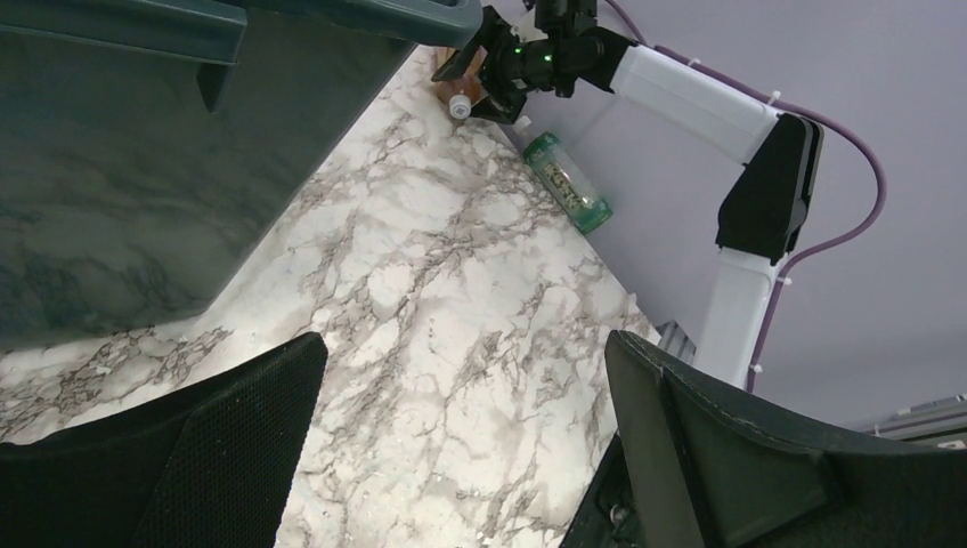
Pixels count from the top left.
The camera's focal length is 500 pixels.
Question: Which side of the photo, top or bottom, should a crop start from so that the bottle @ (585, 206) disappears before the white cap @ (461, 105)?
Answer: bottom

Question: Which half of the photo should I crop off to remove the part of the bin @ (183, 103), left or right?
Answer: left

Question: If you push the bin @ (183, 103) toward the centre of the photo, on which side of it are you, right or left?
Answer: left

